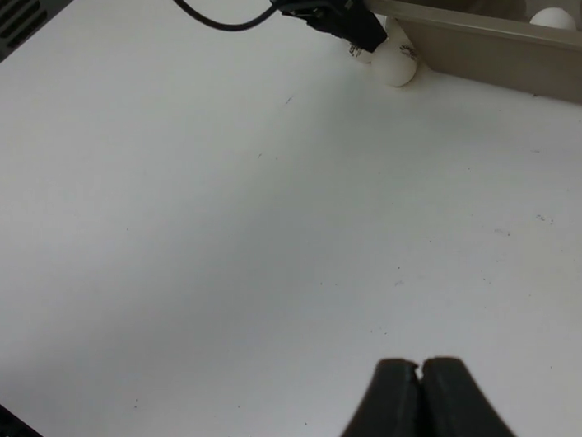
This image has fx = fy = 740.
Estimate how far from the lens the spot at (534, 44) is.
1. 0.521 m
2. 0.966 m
1

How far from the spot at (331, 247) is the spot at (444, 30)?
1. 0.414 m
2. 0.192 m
2

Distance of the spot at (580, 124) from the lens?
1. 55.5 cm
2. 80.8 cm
1

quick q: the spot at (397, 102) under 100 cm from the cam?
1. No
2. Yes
2

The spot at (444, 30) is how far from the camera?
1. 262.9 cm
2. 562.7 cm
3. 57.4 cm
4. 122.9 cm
3

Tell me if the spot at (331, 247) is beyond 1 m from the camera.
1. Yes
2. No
2

